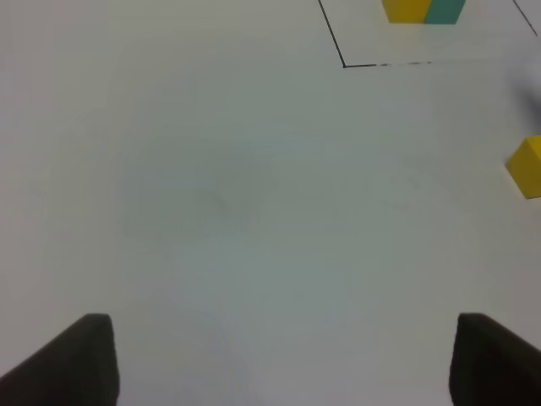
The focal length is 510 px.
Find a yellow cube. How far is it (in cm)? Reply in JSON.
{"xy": [528, 167], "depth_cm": 43.0}
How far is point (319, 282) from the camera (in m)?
0.377
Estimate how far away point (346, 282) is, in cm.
38.0
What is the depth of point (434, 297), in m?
0.381
